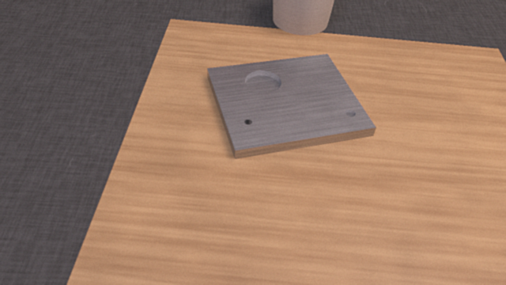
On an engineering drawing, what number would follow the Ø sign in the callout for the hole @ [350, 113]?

0.9 cm

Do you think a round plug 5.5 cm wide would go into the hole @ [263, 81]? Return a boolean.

False

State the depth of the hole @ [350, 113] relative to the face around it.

0.3 cm

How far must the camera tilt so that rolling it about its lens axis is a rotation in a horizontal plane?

45°

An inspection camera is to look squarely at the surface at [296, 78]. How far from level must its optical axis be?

90°

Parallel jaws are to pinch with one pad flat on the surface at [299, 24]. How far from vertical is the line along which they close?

86°

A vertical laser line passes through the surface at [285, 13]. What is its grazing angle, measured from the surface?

4°

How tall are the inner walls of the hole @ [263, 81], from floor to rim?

0.6 cm

